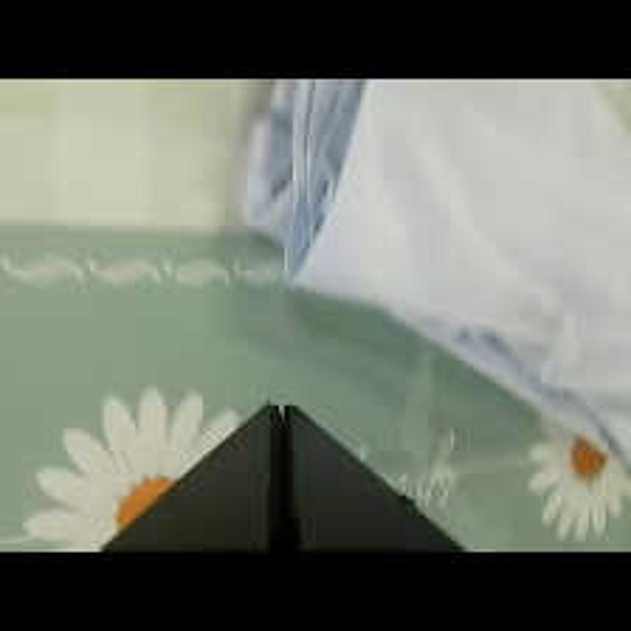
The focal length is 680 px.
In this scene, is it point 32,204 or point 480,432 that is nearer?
point 32,204

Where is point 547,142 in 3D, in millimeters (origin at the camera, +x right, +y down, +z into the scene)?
(154, -112, 411)

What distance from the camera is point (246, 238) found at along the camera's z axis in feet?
1.08

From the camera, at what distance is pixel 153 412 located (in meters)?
0.32

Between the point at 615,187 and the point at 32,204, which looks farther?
the point at 615,187

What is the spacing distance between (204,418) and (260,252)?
3.40 inches

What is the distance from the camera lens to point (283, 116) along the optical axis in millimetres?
328

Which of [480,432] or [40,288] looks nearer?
[40,288]

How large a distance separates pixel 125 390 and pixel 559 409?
0.29 m

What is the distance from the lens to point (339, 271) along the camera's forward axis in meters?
0.35

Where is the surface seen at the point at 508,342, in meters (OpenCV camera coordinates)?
(0.131, 0.010, 0.413)

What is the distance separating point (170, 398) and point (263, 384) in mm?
49

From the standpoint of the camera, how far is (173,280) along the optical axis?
1.035 ft

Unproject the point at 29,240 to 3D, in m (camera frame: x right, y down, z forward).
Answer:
(-0.111, -0.036, 0.283)

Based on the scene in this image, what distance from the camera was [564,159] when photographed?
0.42 m

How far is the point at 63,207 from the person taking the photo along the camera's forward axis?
0.29m

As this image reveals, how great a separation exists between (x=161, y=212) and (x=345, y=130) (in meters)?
0.10

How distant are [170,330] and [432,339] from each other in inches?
6.19

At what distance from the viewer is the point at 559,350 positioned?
0.43 metres

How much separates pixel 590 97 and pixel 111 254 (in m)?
0.32

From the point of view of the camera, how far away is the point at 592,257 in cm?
43.6
